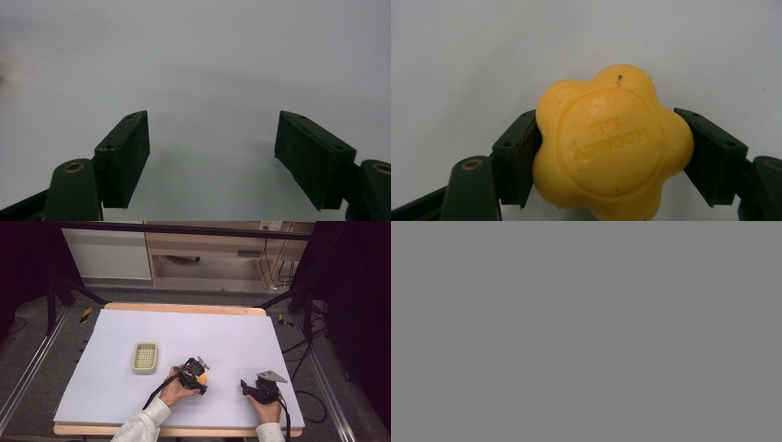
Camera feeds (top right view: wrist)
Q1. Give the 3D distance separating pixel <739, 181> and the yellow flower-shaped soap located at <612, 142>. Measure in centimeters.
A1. 4.5 cm.

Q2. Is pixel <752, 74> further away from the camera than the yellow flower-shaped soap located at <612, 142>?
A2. Yes.

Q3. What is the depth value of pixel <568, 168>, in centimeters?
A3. 6.1 cm.

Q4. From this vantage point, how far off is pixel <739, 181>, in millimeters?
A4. 66 mm.

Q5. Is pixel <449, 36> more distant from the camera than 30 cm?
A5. No.

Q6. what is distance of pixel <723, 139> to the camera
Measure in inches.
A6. 2.7 in.

